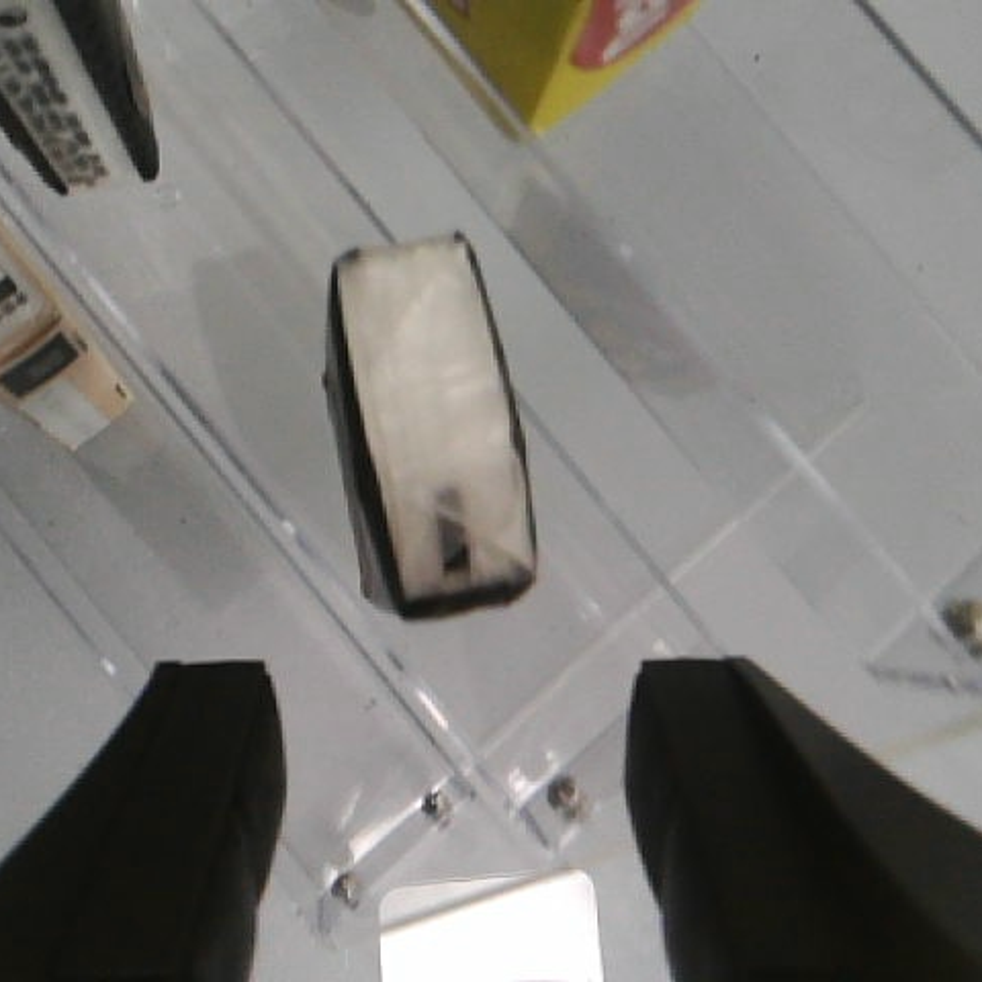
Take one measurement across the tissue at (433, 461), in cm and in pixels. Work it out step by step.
Physical size ≈ 5.7 cm
Edges: (395, 246), (460, 612)
Size in the image = √((460 − 395)² + (612 − 246)²) = 372 px
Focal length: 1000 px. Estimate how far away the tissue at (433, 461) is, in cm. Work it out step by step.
Depth = focal length × physical size ÷ size in the image = 1000 × 5.7 ÷ 372 = 15.3 cm
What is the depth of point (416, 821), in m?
0.289
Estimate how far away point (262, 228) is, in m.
0.306
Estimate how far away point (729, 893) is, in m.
0.082
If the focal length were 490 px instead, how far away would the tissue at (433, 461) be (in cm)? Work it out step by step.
Depth = focal length × physical size ÷ size in the image = 490 × 5.7 ÷ 372 = 7.5 cm
